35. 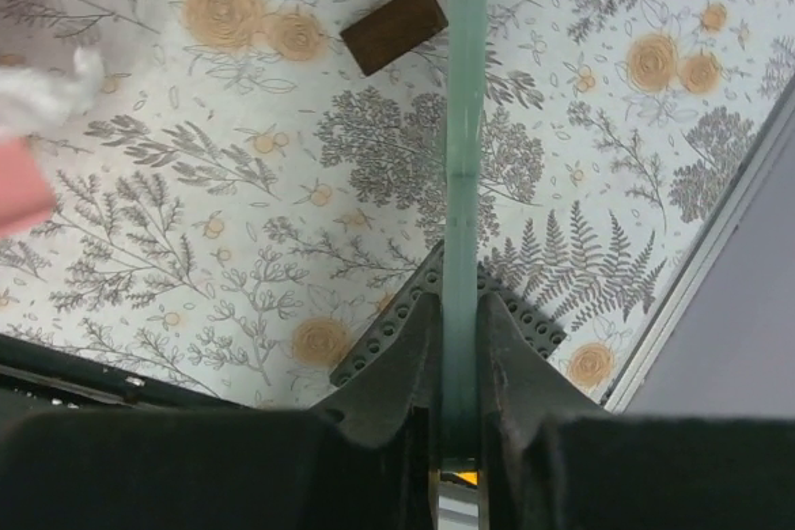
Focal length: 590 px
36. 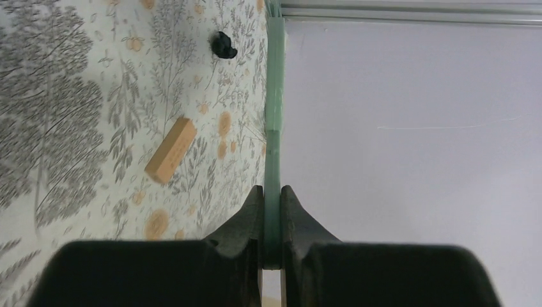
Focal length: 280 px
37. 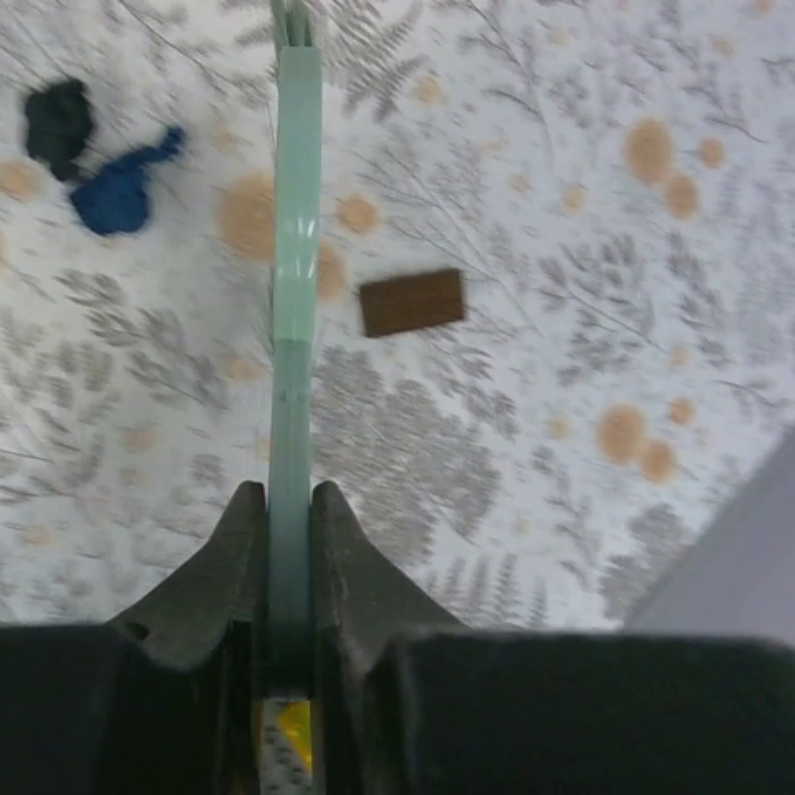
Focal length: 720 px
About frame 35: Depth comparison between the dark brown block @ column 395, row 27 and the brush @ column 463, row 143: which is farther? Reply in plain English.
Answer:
Of the dark brown block @ column 395, row 27 and the brush @ column 463, row 143, the more remote from the camera is the dark brown block.
